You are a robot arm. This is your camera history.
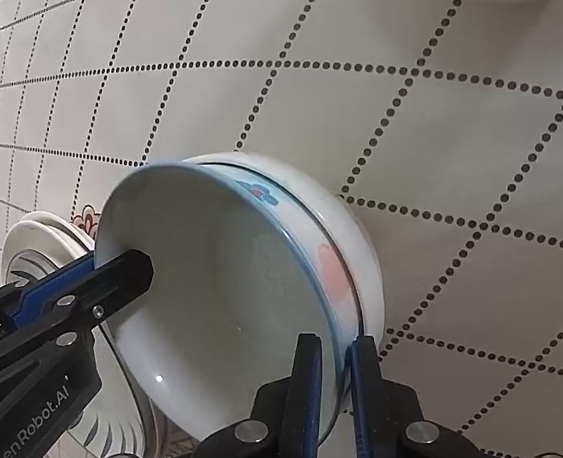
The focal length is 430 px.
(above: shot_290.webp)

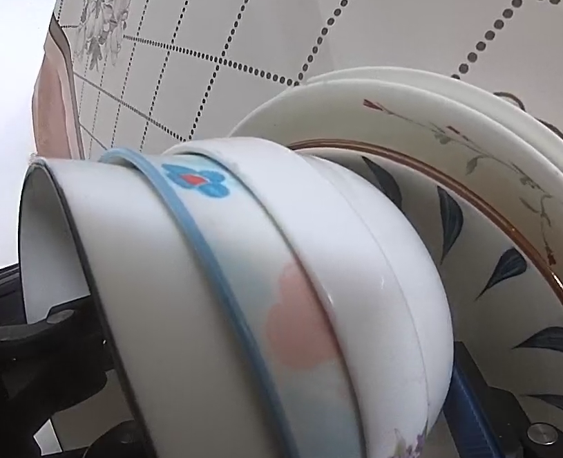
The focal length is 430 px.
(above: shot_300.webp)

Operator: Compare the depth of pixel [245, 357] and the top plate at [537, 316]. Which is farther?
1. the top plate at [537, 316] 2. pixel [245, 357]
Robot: 1. the top plate at [537, 316]
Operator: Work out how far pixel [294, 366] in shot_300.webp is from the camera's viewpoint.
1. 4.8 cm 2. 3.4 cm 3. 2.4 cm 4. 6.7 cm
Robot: 4. 6.7 cm
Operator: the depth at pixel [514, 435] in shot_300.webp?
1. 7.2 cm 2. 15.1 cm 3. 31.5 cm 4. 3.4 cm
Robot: 1. 7.2 cm
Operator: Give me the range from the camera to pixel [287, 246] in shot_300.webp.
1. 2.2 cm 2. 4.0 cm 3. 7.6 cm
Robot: 3. 7.6 cm
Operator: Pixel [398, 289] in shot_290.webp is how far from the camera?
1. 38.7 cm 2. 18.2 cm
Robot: 2. 18.2 cm
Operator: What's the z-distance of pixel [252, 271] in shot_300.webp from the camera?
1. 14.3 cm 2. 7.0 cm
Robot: 2. 7.0 cm
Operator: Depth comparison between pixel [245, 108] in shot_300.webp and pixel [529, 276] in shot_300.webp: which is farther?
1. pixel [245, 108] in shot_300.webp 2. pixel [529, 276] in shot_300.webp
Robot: 1. pixel [245, 108] in shot_300.webp
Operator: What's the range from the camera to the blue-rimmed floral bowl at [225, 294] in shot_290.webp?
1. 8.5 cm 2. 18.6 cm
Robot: 2. 18.6 cm
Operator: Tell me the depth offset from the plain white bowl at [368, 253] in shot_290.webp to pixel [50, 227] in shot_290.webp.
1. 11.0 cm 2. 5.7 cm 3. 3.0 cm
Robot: 1. 11.0 cm
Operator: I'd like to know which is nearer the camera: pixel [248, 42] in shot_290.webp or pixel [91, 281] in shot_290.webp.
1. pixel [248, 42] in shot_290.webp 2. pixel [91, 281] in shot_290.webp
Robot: 2. pixel [91, 281] in shot_290.webp
